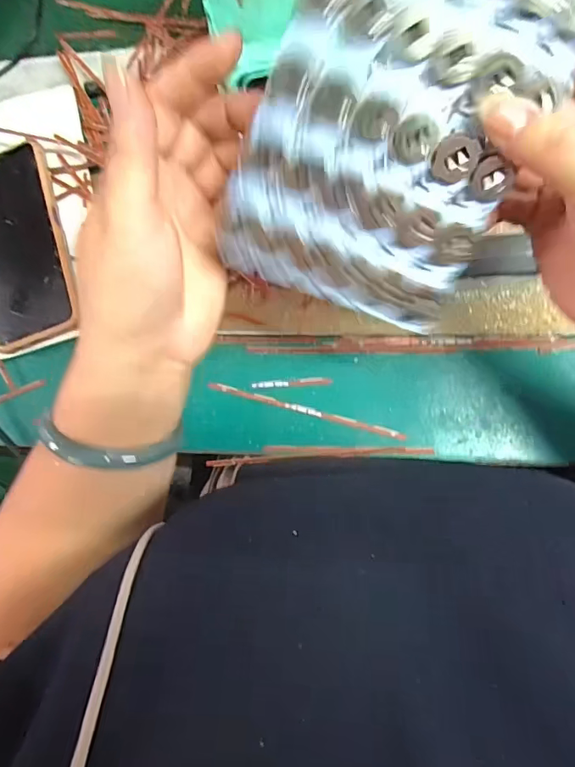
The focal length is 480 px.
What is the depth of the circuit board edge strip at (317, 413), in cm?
34.7
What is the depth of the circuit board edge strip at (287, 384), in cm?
35.2
